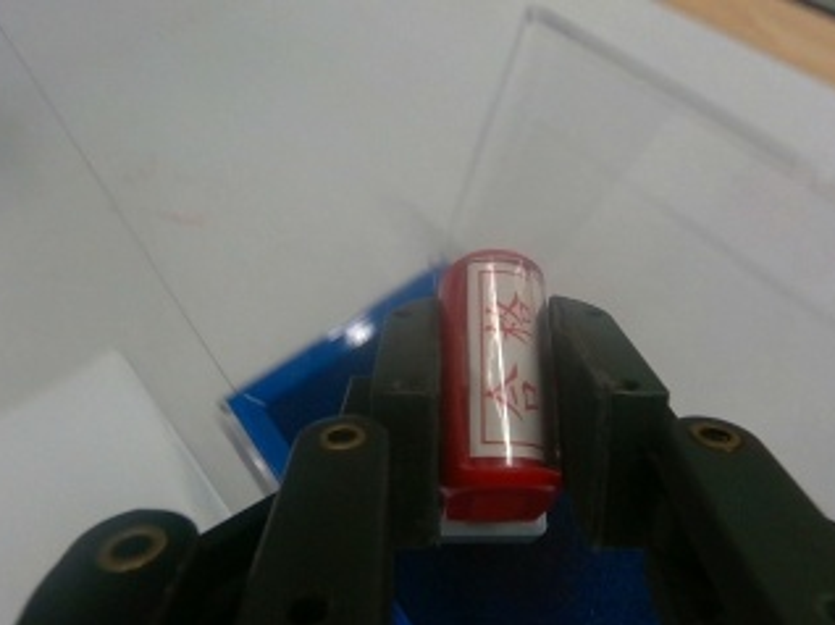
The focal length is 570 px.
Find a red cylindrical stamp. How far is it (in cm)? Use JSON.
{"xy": [500, 476], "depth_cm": 8.2}
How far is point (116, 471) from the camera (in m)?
0.172
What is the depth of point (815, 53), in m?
0.321
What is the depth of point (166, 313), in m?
0.207
